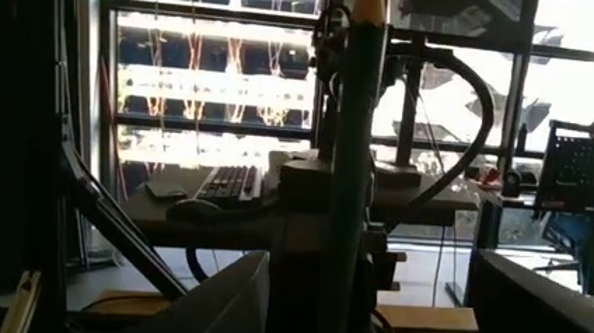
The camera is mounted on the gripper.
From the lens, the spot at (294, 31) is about 3.27 m away.
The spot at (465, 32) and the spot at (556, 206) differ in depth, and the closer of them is the spot at (556, 206).
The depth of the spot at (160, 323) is 0.07 m.
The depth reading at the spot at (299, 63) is 3.31 m.
